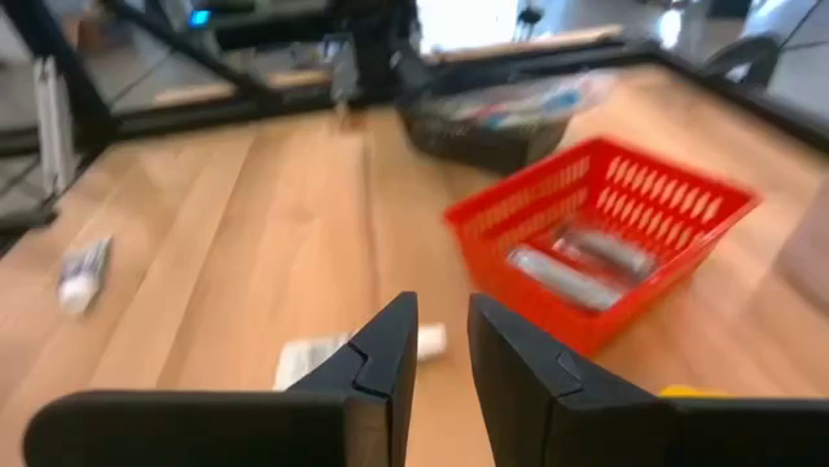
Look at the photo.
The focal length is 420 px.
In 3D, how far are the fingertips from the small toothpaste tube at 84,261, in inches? 13.7
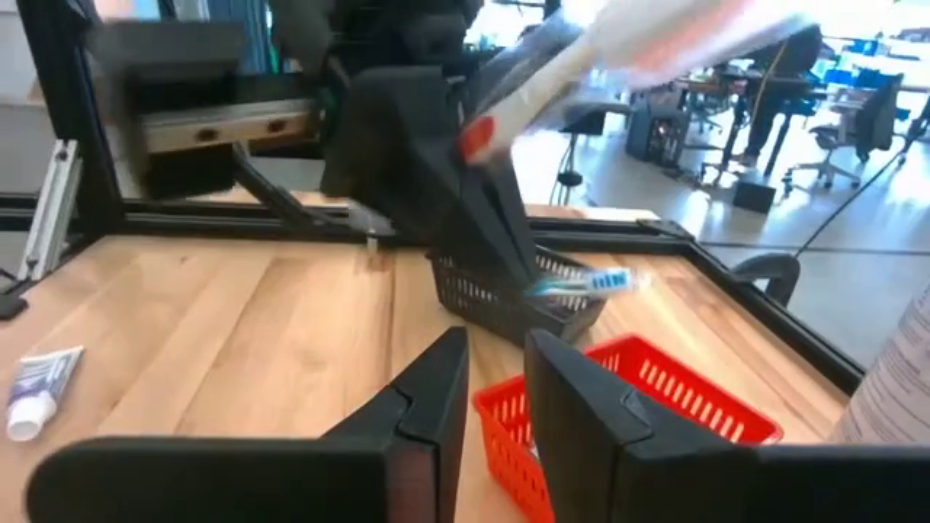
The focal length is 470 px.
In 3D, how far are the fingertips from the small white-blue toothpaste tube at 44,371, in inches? 14.5
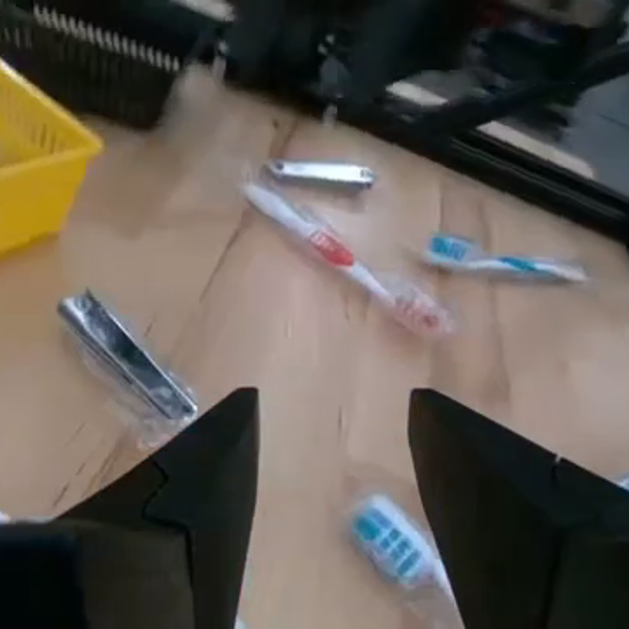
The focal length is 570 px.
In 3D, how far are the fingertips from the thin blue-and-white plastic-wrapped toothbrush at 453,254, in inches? 11.8
